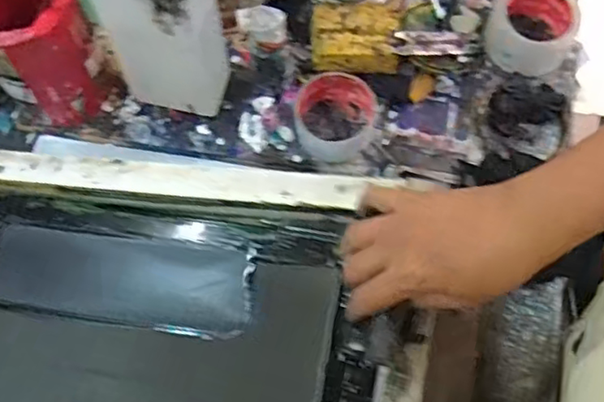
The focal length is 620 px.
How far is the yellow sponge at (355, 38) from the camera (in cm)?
68.4
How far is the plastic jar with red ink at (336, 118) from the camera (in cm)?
66.8
